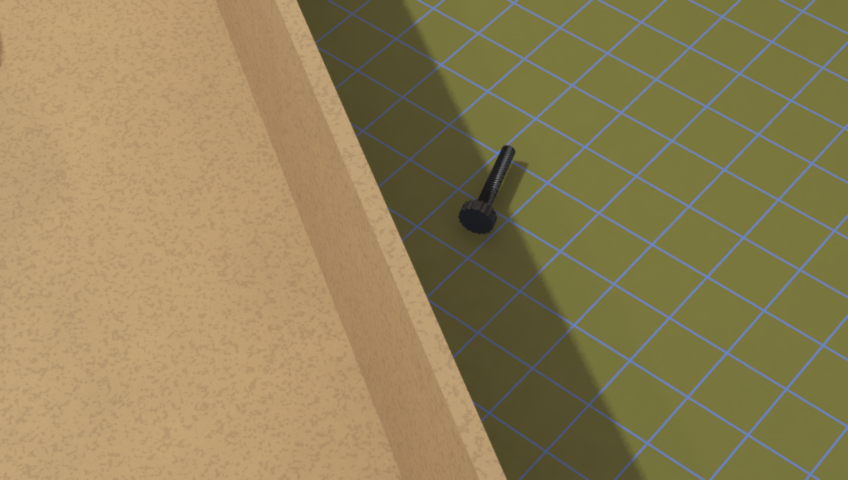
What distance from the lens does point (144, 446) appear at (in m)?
0.38

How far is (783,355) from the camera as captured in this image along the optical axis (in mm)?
397

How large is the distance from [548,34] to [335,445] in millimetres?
153

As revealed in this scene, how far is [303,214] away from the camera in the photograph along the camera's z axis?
1.365 ft

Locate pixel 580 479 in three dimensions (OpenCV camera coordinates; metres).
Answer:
(0.036, 0.055, 0.375)

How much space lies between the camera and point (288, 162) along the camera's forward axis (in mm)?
418

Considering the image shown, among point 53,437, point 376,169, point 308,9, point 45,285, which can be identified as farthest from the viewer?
point 308,9

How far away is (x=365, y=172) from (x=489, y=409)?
0.08m

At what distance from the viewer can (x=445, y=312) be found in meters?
0.41

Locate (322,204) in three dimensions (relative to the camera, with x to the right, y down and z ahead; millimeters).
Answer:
(-24, -8, 381)

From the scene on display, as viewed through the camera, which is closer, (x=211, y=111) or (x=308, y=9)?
(x=211, y=111)

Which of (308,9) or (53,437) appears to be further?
(308,9)

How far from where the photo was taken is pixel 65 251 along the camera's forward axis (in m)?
0.42

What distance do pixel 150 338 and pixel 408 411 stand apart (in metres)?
0.09

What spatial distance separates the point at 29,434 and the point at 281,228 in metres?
0.08

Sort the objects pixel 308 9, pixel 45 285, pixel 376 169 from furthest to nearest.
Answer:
pixel 308 9 > pixel 376 169 > pixel 45 285

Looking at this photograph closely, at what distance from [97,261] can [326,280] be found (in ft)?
0.20

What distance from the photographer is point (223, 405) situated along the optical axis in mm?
385

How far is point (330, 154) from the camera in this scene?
35.1 cm

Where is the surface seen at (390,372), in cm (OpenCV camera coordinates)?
(-0.7, 2.8, 35.0)

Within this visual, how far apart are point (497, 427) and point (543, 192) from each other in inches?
2.98

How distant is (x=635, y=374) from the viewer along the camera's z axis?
393mm
